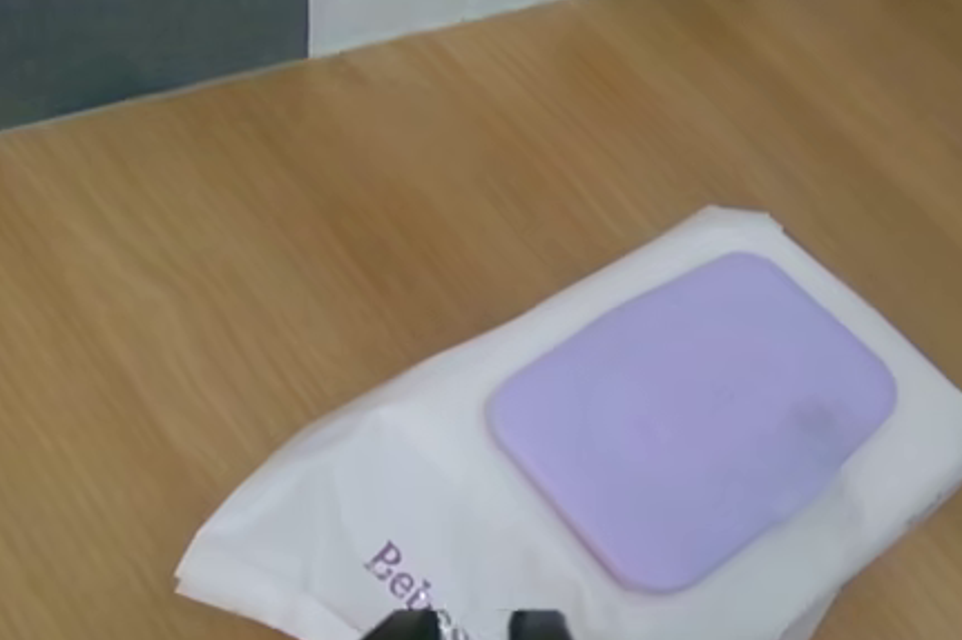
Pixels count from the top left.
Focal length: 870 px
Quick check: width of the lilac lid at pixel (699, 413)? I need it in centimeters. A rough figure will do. Close to 7 cm.
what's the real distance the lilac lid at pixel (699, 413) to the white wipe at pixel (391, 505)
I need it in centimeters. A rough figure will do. Approximately 8 cm.
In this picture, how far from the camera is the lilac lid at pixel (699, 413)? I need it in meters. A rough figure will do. Its depth is about 0.23 m.
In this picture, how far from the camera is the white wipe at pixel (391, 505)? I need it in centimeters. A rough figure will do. Close to 21 cm.
